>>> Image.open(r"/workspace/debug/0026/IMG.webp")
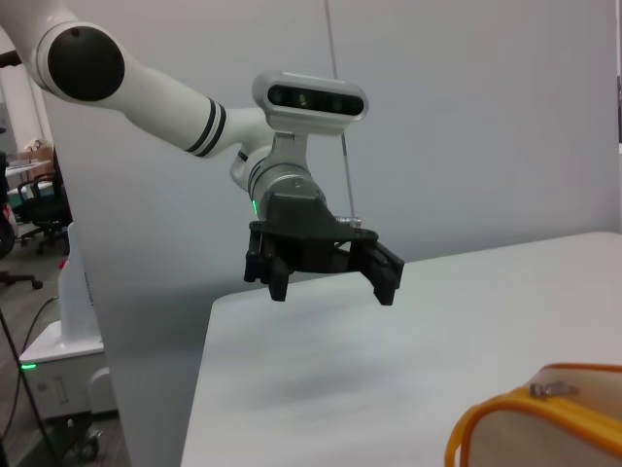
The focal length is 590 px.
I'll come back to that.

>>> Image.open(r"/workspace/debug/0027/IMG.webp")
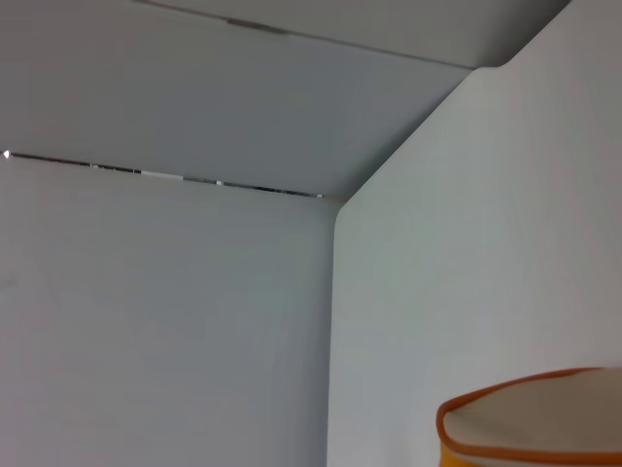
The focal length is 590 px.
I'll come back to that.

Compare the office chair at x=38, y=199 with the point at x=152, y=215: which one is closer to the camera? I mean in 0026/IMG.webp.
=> the point at x=152, y=215
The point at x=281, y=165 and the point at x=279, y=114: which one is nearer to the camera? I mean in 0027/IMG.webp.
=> the point at x=279, y=114
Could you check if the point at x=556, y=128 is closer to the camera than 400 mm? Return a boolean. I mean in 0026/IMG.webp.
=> false
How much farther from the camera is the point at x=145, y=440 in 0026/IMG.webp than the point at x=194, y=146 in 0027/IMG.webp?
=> 215 mm
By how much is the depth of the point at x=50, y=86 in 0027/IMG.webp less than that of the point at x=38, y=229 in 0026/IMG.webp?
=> 3191 mm
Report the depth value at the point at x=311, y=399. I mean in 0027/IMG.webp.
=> roughly 806 mm
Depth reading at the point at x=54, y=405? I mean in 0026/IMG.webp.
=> roughly 1630 mm
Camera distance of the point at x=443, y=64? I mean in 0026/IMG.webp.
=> roughly 844 mm
